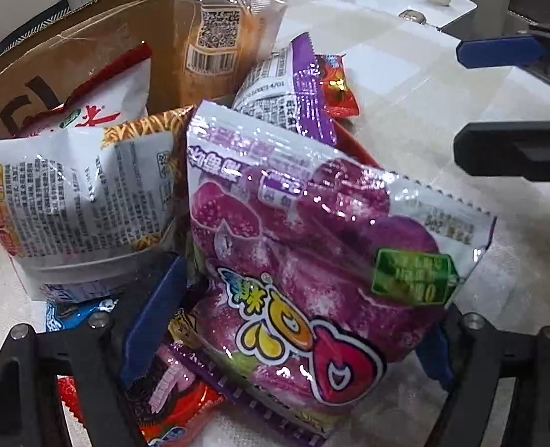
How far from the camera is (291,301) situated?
83mm

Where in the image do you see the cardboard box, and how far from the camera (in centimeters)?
(62,64), 12.4 centimeters

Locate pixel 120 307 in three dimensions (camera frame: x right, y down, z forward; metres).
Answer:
(-0.046, 0.027, 0.080)

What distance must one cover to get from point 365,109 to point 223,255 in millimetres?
158

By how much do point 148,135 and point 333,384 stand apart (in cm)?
9.5

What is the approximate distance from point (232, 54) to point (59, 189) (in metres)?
0.089

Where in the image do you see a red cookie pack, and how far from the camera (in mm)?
(176,411), 96 mm

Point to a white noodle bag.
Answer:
(72,198)

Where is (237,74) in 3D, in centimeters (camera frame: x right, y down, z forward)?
(-1.8, -6.7, 12.5)

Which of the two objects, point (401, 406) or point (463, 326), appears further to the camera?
point (401, 406)

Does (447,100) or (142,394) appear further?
(447,100)

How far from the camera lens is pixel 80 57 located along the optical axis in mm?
129

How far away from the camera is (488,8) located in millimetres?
797

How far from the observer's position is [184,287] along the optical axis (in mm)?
107

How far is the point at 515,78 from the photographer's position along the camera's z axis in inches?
8.68

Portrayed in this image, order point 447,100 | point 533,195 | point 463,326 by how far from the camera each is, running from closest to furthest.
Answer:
1. point 463,326
2. point 533,195
3. point 447,100

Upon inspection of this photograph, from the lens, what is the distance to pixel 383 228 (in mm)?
65

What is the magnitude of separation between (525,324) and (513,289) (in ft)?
0.076

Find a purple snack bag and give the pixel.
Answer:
(320, 262)

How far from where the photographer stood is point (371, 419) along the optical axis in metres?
0.107

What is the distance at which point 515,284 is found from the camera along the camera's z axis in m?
0.135
